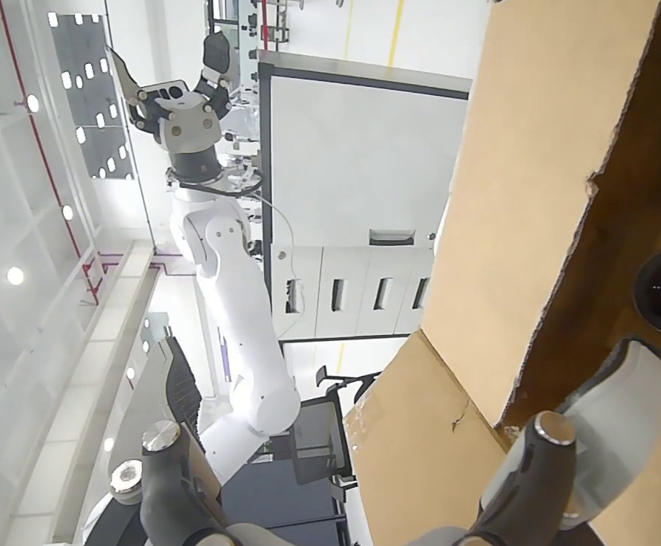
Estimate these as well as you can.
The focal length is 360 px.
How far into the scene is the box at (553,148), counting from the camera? 0.16 m.
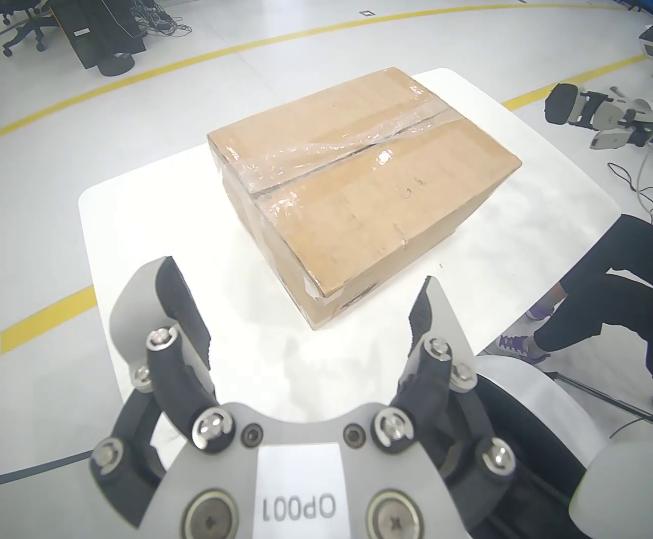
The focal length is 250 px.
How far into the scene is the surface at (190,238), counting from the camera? 0.40 m.
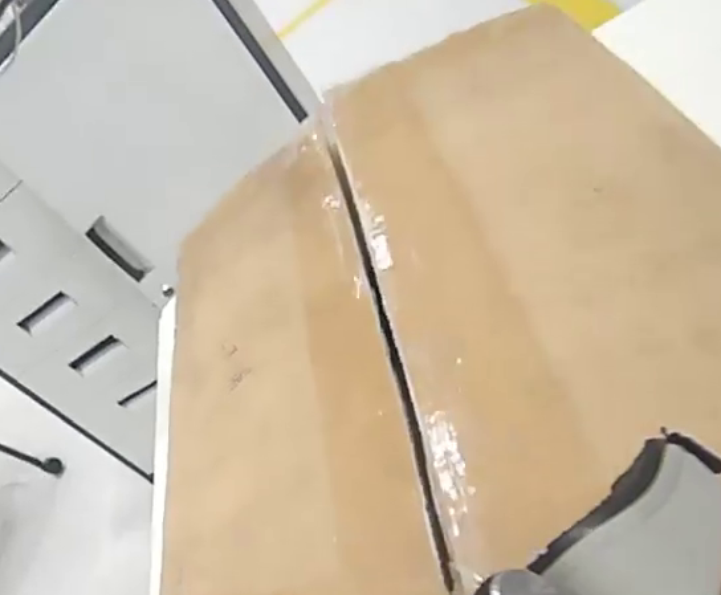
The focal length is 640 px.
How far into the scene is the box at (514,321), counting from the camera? 0.24 m.
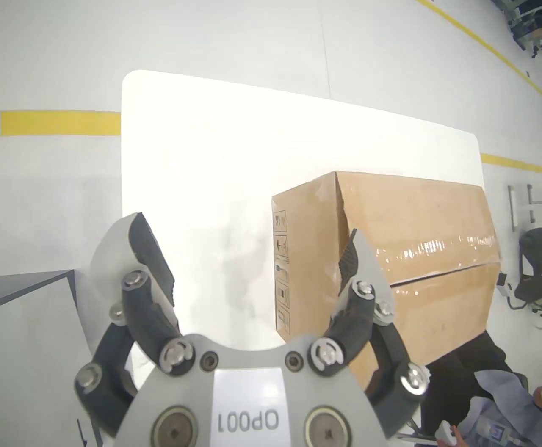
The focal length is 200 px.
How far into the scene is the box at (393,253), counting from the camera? 0.22 m.
